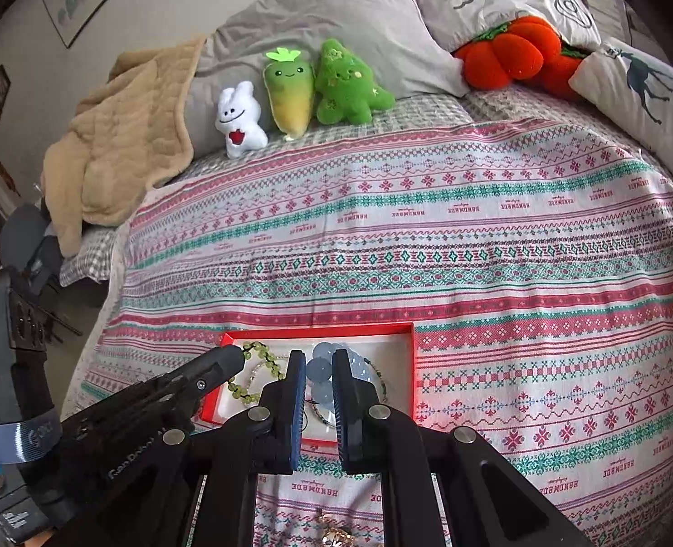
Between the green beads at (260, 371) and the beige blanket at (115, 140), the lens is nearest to the green beads.
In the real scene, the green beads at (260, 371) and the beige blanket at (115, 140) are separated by 101 centimetres, point to point.
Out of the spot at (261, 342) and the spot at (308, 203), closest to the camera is the spot at (261, 342).
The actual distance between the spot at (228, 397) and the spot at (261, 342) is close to 6 centimetres.
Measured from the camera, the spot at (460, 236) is 31 centimetres away.
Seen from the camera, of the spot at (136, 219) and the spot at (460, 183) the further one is the spot at (136, 219).
